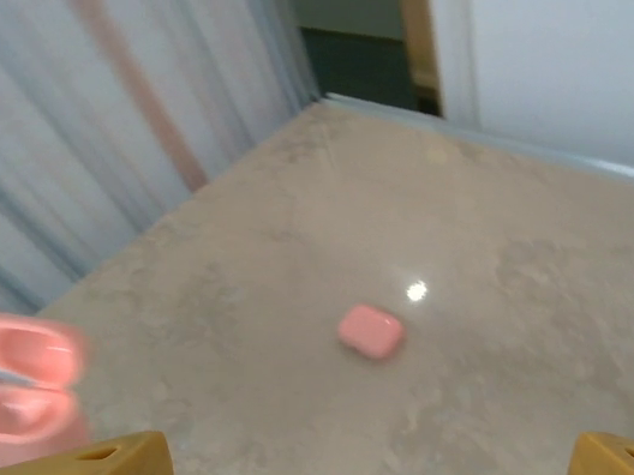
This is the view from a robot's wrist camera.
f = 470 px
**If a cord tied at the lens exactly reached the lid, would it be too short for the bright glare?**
yes

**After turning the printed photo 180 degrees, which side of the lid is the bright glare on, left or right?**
left

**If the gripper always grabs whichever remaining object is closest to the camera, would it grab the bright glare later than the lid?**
yes

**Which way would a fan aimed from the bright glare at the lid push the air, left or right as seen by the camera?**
left

